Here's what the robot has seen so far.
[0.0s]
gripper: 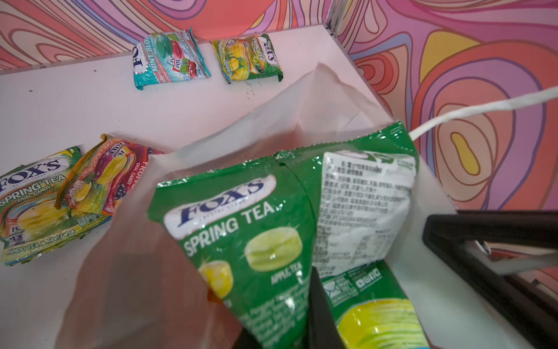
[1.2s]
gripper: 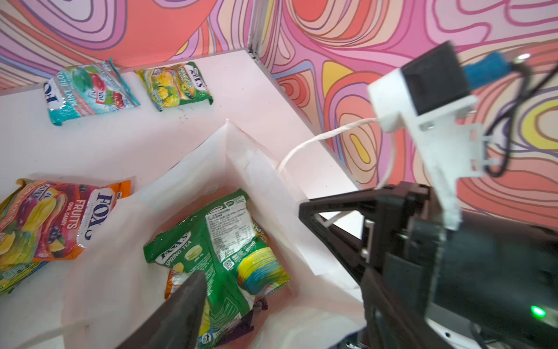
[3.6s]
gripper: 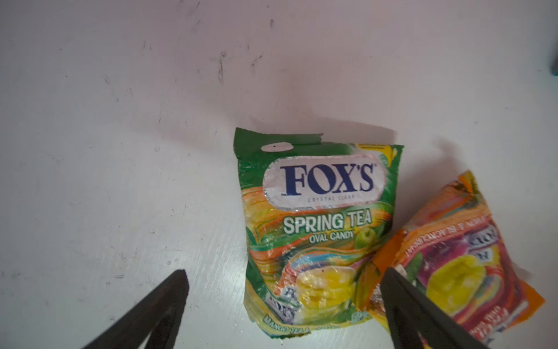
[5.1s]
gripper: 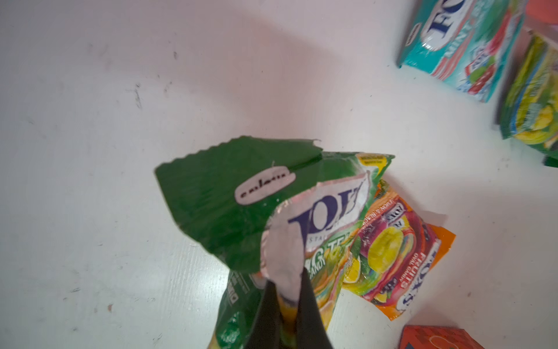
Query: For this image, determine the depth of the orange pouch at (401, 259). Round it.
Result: 22 centimeters
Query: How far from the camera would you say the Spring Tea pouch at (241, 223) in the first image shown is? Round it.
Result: 6 centimeters
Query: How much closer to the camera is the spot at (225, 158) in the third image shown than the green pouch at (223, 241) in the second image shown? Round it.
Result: 9 centimeters
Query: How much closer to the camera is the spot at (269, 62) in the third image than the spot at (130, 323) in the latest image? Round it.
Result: 5 centimeters
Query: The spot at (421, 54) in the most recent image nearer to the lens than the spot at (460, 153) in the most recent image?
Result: Yes
